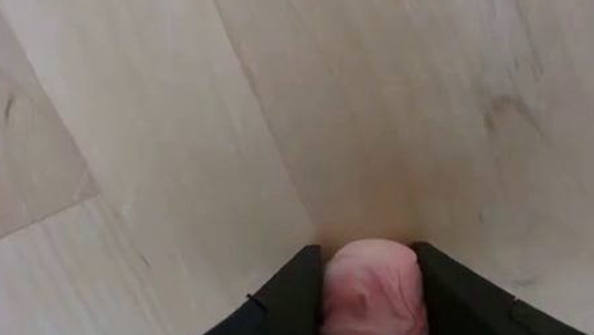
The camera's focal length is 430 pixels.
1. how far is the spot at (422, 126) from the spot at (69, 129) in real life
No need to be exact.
76 millimeters or so.
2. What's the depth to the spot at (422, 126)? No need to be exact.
The camera is 87 millimeters from the spot at (422, 126).
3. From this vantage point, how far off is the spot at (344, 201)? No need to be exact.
Estimated at 93 millimeters.
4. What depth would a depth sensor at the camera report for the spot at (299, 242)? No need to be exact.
97 millimeters, roughly.
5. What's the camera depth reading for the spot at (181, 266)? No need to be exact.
Looks like 102 millimeters.
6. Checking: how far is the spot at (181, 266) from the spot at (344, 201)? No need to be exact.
42 millimeters
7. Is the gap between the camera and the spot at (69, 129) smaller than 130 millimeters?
yes
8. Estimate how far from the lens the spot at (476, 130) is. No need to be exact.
Looks like 85 millimeters.
